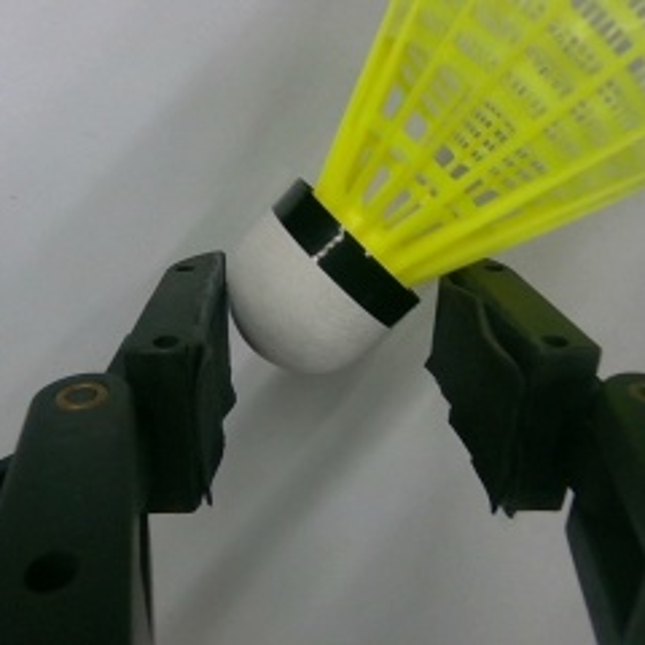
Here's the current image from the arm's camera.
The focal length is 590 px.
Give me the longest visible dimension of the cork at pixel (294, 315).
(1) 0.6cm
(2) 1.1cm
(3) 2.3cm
(3)
